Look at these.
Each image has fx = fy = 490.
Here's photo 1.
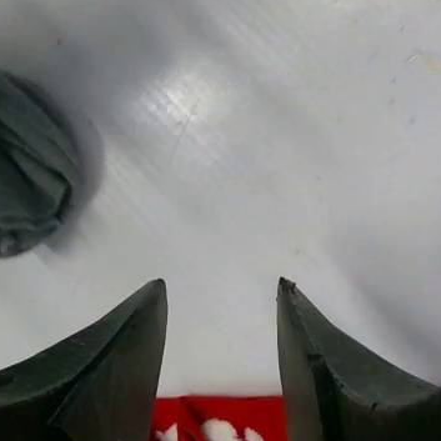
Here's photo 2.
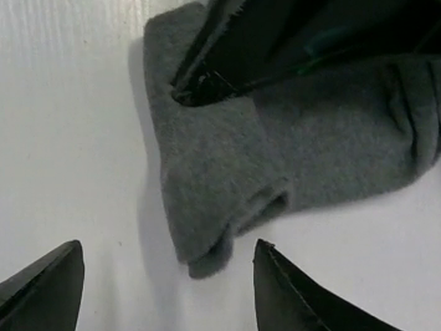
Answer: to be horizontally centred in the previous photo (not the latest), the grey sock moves right.
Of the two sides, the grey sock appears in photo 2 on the right.
